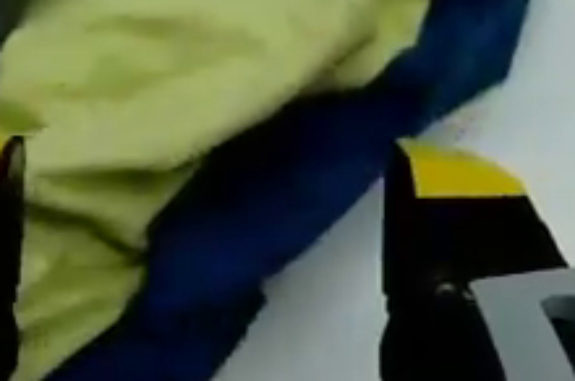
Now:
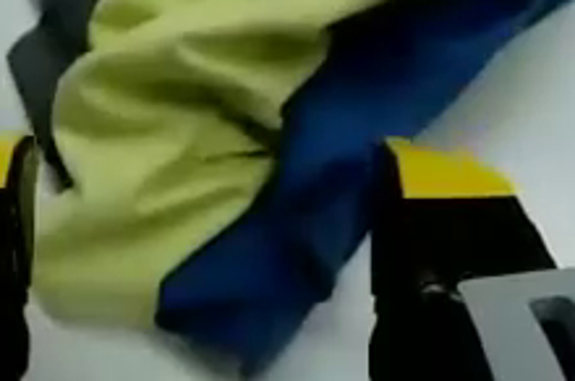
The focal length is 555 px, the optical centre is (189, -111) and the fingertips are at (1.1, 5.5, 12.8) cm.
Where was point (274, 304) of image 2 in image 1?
out of view
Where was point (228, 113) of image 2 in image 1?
[96, 232]
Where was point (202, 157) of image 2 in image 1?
[73, 268]
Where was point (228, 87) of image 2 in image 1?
[90, 214]
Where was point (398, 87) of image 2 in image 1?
[270, 212]
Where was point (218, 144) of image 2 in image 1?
[88, 258]
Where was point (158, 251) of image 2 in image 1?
[34, 356]
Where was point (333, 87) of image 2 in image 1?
[205, 209]
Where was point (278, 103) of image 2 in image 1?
[142, 225]
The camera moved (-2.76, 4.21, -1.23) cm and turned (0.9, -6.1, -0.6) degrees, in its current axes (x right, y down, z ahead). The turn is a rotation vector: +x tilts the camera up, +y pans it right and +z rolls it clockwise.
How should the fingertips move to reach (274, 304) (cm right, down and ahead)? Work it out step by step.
Same point in image 1: out of view, so can't triangulate
Depth ≈ 11.9 cm
Right of the camera ≈ 2.3 cm
Down from the camera ≈ 11.3 cm
Offset = (right, down, depth) − fingertips = (2.3, 11.3, 11.9) − (1.1, 5.5, 12.8) = (1.2, 5.8, -0.9) cm
Between the fingers? no
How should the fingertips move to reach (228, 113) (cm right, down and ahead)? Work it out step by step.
Same point in image 1: (96, 232)
Lens distortion: too large to triangulate
Depth ≈ 17.2 cm
Right of the camera ≈ 1.3 cm
Down from the camera ≈ 7.4 cm
Offset = (right, down, depth) − fingertips = (1.3, 7.4, 17.2) − (1.1, 5.5, 12.8) = (0.2, 1.9, 4.4) cm
Between the fingers? no
